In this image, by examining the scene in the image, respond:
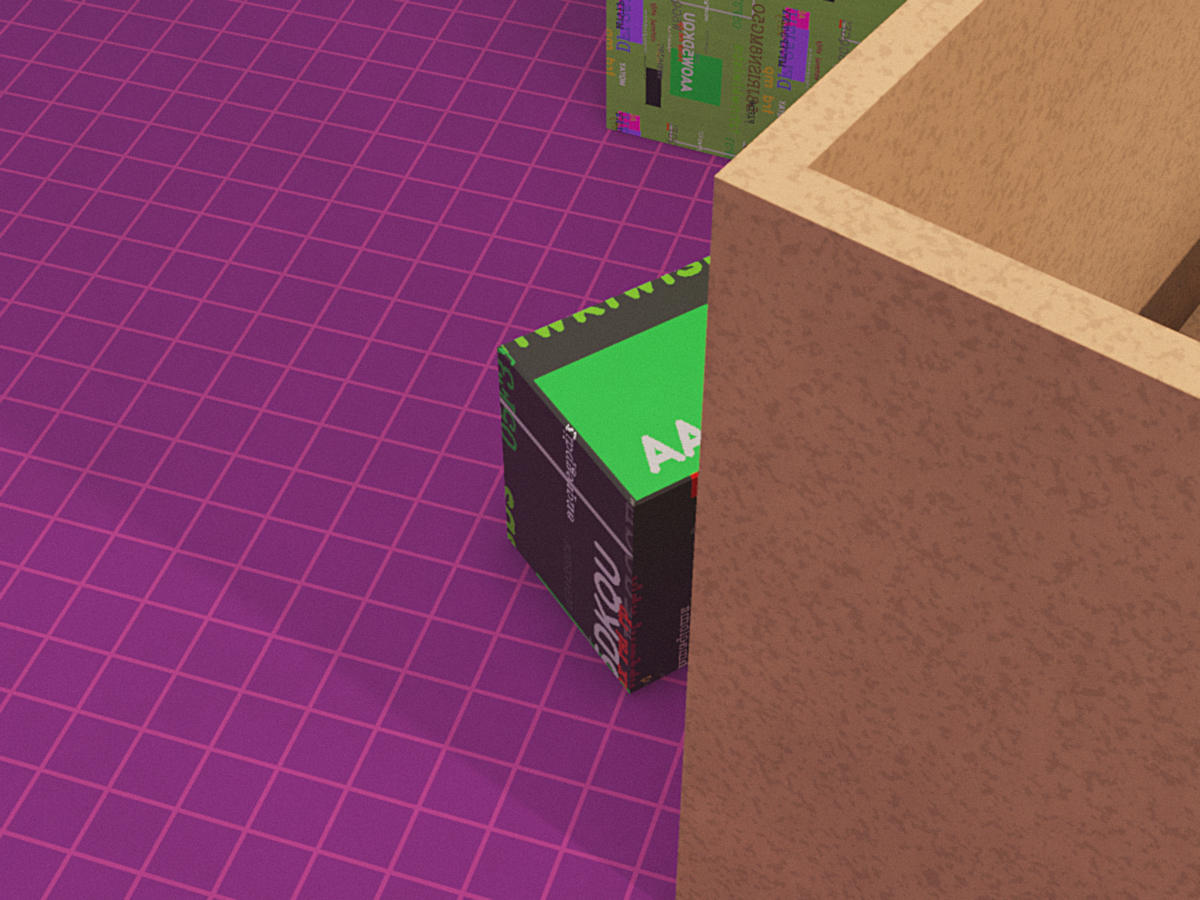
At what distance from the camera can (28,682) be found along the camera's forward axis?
0.501 m

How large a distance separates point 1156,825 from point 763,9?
341 mm

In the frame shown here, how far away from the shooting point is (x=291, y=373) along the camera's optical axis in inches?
22.72

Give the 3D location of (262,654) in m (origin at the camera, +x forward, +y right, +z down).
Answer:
(0.507, -0.088, 0.053)

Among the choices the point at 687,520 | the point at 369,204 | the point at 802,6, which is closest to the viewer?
the point at 687,520

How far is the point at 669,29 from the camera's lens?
617mm

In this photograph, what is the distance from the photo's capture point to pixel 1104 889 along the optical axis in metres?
0.344

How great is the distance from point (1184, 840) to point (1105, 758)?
0.062ft

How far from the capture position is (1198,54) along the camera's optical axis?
458 mm

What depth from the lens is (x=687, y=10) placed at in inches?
23.99

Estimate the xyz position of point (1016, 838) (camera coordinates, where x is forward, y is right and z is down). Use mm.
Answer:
(351, 75, 70)

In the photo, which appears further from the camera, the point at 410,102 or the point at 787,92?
the point at 410,102

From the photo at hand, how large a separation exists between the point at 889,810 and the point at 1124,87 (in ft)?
0.540

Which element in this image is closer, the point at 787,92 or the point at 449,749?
the point at 449,749

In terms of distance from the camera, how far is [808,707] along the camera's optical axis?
1.203 feet

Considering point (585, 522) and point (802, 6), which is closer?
point (585, 522)

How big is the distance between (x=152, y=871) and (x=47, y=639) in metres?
0.079

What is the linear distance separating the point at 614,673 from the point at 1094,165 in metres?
0.175

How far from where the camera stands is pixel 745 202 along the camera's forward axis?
293 mm

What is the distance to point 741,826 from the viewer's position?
41.0 centimetres

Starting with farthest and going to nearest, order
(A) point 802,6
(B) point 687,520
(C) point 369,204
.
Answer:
1. (C) point 369,204
2. (A) point 802,6
3. (B) point 687,520

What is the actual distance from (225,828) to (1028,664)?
0.228 meters

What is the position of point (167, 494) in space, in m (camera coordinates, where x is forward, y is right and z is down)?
(0.545, -0.121, 0.012)
